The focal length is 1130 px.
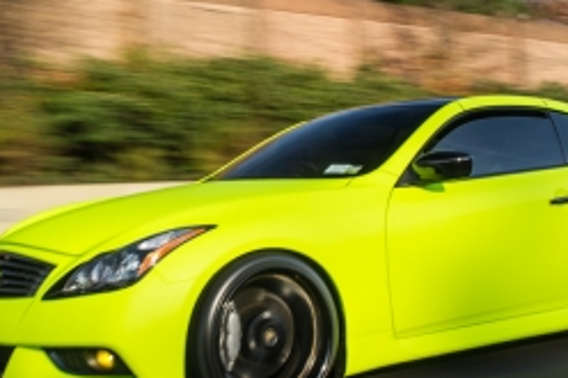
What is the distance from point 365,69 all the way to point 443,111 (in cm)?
1666

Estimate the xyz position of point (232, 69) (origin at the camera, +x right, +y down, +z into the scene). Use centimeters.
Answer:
(-85, -195, 1858)

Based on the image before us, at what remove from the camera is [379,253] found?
16.3 ft

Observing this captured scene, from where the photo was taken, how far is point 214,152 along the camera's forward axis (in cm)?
1768

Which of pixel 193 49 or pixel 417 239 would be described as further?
pixel 193 49

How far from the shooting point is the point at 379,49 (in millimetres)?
25031

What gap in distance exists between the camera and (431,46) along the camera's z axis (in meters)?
25.5

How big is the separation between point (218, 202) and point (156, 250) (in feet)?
1.50

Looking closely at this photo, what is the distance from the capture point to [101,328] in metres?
4.28

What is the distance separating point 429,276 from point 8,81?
1320 centimetres

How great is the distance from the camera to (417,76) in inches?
996

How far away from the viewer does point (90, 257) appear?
4.47 metres

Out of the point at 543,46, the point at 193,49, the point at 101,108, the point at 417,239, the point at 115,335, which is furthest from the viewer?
the point at 543,46

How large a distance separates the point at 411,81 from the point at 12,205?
12.6m

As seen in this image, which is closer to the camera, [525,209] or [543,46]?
[525,209]

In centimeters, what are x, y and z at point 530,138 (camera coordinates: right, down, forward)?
(130, -27, 602)

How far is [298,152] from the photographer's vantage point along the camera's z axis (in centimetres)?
578

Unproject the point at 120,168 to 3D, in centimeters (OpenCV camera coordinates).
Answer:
(-244, -31, 1688)

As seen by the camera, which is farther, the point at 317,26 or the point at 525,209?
the point at 317,26

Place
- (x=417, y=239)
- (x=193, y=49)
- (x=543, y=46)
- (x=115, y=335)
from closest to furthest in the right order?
(x=115, y=335)
(x=417, y=239)
(x=193, y=49)
(x=543, y=46)

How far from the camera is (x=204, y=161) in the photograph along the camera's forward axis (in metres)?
17.5

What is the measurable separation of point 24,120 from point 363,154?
458 inches

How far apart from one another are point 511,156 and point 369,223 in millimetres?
1227
